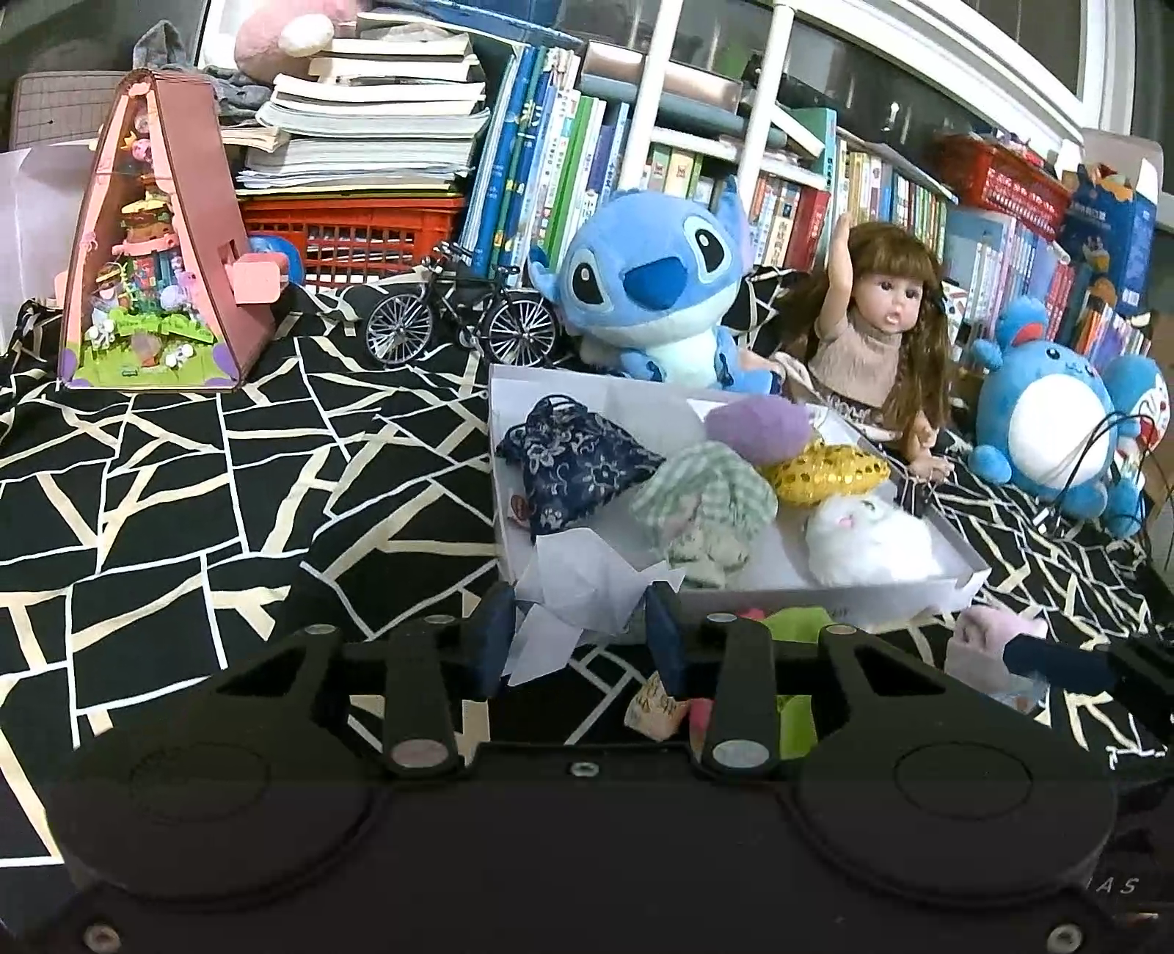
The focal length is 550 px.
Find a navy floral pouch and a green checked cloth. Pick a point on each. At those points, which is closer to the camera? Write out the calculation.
Navy floral pouch: pixel (573, 463), depth ≈ 27.4 cm
Green checked cloth: pixel (705, 507), depth ≈ 24.8 cm
Compare the depths: 24.8 < 27.4
Answer: green checked cloth
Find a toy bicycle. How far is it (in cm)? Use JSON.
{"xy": [463, 316], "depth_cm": 45.6}
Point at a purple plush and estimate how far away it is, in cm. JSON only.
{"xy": [764, 430], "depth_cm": 30.1}
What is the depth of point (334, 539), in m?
0.239
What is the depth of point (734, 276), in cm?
40.4
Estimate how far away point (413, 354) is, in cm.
44.6
